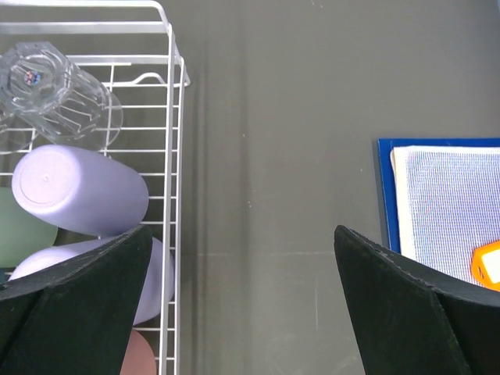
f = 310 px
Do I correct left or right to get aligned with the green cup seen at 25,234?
left
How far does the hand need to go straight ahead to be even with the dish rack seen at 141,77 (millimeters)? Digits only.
275
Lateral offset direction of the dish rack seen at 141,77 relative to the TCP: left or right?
left
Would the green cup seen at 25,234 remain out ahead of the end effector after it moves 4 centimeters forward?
yep
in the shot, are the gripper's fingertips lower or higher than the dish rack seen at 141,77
lower
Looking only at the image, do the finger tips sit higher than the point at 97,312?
yep
